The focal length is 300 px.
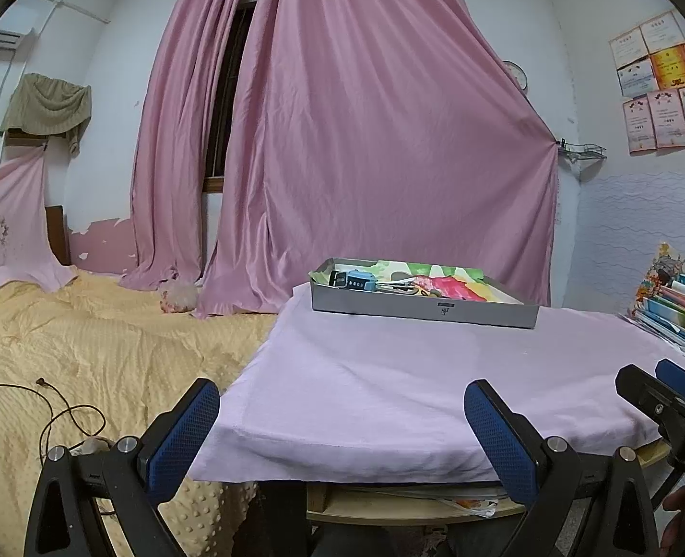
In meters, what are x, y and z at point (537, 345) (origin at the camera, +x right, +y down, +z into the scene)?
(0.257, 0.084, 0.321)

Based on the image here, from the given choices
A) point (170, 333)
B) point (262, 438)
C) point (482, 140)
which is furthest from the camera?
point (482, 140)

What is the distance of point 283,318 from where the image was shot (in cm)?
34.6

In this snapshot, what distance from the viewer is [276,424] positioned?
173 mm

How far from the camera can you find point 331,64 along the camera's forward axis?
109.9 cm

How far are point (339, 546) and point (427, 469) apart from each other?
248 millimetres

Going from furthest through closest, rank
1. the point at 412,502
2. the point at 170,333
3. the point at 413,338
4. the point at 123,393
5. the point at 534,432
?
1. the point at 170,333
2. the point at 123,393
3. the point at 413,338
4. the point at 412,502
5. the point at 534,432

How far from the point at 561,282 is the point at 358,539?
1609 mm

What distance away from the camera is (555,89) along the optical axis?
1080 mm

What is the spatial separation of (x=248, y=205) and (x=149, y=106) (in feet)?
3.395

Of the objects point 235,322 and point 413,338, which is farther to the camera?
point 235,322

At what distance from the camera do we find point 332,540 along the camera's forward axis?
0.902ft

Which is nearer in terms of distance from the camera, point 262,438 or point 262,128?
point 262,438

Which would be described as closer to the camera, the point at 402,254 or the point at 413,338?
the point at 413,338

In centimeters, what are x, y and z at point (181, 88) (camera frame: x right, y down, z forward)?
(-85.2, -102.9, 116.1)

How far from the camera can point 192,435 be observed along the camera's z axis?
77 millimetres

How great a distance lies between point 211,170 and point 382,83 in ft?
3.090

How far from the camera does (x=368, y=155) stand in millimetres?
1172

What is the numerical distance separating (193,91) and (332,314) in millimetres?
1450

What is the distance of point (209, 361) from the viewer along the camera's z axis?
683 mm

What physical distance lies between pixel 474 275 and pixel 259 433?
565 millimetres

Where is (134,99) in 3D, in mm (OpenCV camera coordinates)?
(-1322, -1178, 1274)

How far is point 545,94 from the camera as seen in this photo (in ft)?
3.595
